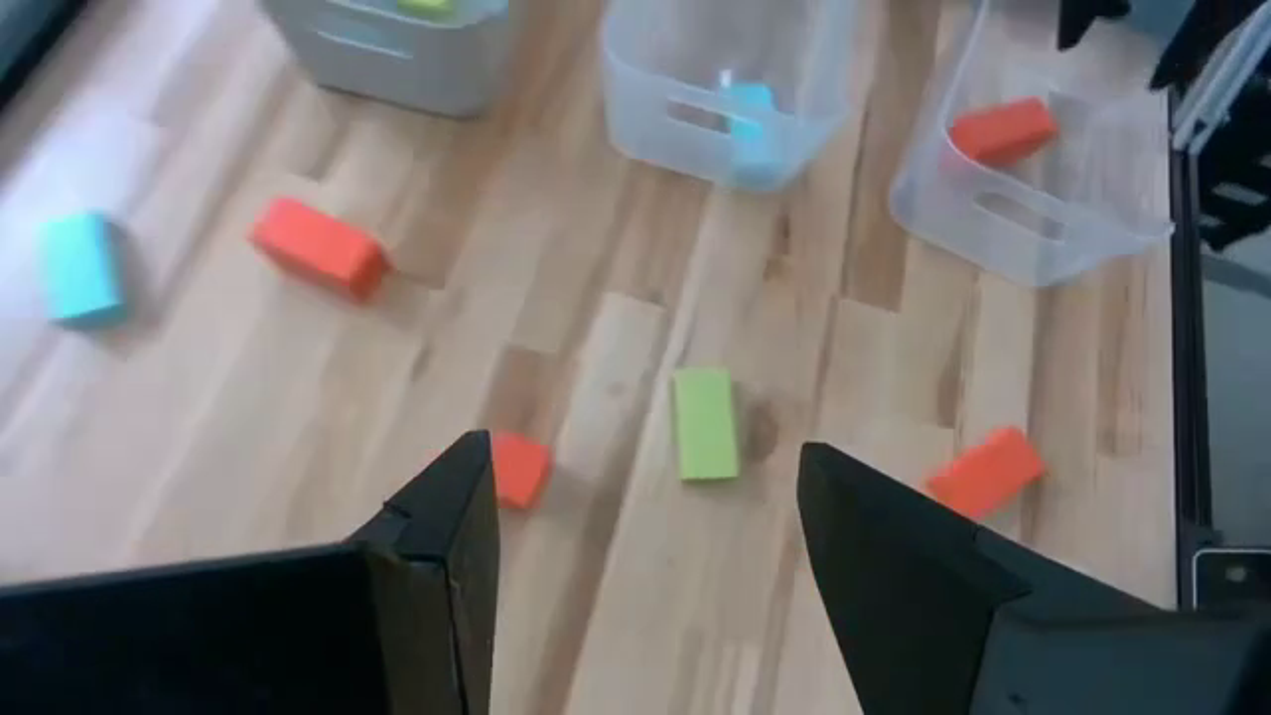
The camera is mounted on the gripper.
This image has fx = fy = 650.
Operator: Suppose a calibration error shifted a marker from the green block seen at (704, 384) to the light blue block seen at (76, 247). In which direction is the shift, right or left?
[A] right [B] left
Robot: [B] left
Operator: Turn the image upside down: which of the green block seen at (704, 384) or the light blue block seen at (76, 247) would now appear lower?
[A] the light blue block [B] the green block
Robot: [A] the light blue block
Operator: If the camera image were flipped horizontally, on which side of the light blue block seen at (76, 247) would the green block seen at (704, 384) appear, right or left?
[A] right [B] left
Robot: [B] left
